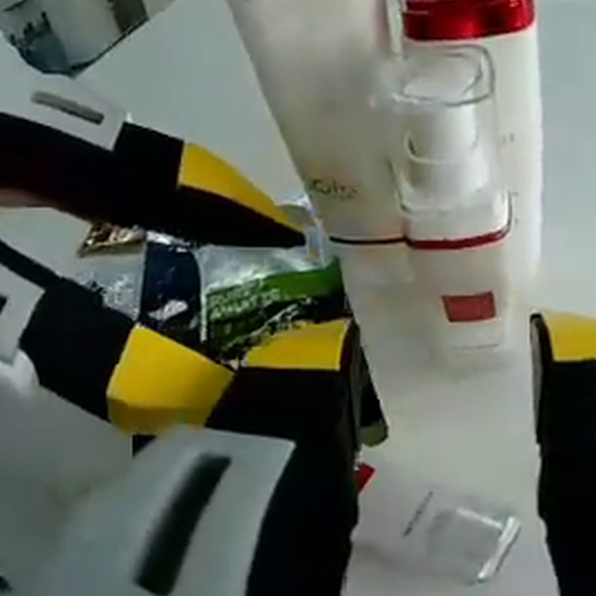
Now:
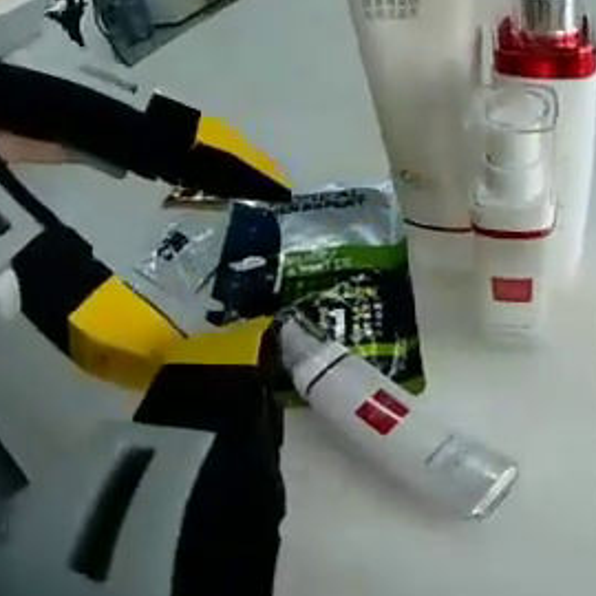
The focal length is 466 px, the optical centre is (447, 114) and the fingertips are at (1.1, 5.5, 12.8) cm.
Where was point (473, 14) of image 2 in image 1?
out of view
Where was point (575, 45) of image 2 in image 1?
out of view
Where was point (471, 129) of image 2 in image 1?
[380, 107]
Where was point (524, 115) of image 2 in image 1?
[450, 86]
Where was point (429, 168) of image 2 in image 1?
[345, 174]
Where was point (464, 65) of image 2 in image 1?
[367, 36]
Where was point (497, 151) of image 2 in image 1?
[422, 136]
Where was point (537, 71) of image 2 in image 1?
[459, 30]
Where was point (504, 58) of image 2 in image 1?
[415, 19]
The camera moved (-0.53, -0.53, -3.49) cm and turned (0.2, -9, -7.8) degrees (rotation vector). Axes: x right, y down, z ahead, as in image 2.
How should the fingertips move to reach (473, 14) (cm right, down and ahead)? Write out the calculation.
In image 1: out of view, so can't triangulate
Depth by eye: about 16.6 cm
Right of the camera: about 1.0 cm
Down from the camera: about -3.7 cm
From the fingertips = (right, down, depth) - fingertips = (1.0, -3.7, 16.6) - (1.1, 5.5, 12.8) = (-0.1, -9.2, 3.8) cm
Between the fingers? no
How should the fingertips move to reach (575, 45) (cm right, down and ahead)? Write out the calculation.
In image 1: out of view, so can't triangulate
Depth by eye: about 15.6 cm
Right of the camera = (x - centre x) * depth / focal length = (575 - 447) * 15.6 / 466 = 4.3 cm
Down from the camera = (y - centre y) * depth / focal length = (45 - 114) * 15.6 / 466 = -2.3 cm
From the fingertips = (right, down, depth) - fingertips = (4.3, -2.3, 15.6) - (1.1, 5.5, 12.8) = (3.2, -7.8, 2.8) cm
Between the fingers? no
